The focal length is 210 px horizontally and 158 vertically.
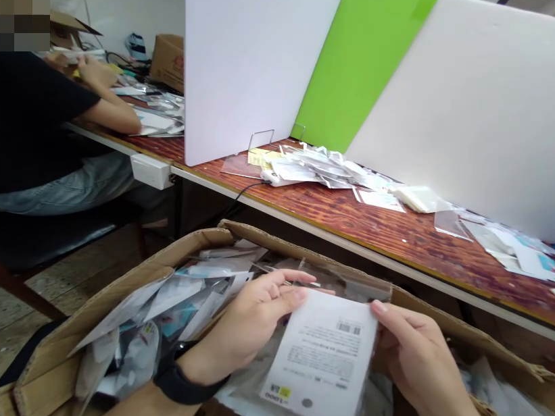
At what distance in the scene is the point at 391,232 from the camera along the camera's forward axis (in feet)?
1.63

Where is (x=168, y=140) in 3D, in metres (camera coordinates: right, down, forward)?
(-0.303, -0.250, 0.608)

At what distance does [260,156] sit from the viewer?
2.201 ft

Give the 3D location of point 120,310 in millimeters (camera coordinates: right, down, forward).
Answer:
(-201, 174, 297)

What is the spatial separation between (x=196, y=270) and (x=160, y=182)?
30.6cm

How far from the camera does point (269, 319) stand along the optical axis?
7.61 inches

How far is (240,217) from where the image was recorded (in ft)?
3.98

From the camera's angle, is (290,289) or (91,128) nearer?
(290,289)

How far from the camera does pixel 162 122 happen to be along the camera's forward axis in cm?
62.8

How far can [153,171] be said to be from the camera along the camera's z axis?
1.699 ft

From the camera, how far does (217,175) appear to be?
52.0 centimetres

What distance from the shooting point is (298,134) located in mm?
919

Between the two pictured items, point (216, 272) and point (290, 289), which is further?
point (216, 272)

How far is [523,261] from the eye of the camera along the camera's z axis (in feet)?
1.68

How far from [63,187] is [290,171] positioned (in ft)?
1.89

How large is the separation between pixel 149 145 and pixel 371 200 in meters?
0.64

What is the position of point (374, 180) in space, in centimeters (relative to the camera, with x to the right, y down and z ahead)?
(33.5, -12.6, 69.6)

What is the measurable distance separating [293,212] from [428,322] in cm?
32.0

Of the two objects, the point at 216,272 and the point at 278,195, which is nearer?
the point at 216,272

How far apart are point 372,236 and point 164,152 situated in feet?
1.84

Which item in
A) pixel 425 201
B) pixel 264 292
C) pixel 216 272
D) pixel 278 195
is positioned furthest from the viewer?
pixel 425 201

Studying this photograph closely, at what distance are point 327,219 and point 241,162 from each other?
333 millimetres

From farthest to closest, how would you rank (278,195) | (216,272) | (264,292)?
(278,195) > (216,272) > (264,292)
